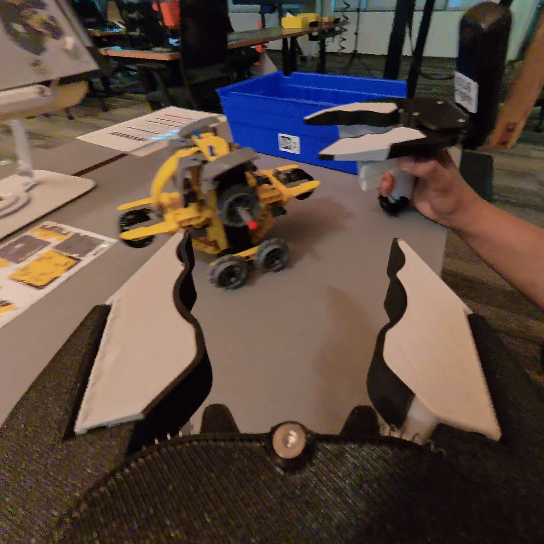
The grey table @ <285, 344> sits 24.5 cm from the camera.
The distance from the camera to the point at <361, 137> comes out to 25.9 cm.
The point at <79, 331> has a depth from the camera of 8.5 cm.
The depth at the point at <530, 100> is 190.1 cm.
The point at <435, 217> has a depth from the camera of 34.2 cm.
